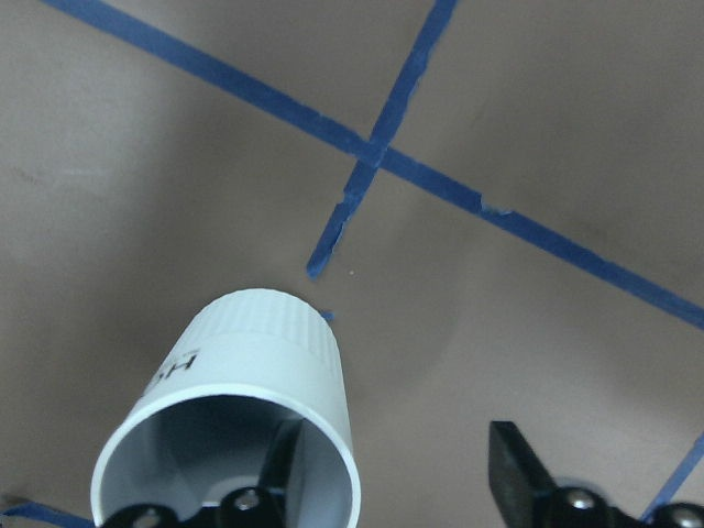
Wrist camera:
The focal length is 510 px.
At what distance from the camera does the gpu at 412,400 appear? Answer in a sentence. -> I don't see the gpu anywhere in the frame.
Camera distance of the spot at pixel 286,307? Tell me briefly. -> About 8.9 inches from the camera.
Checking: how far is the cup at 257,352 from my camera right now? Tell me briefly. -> About 7.0 inches.
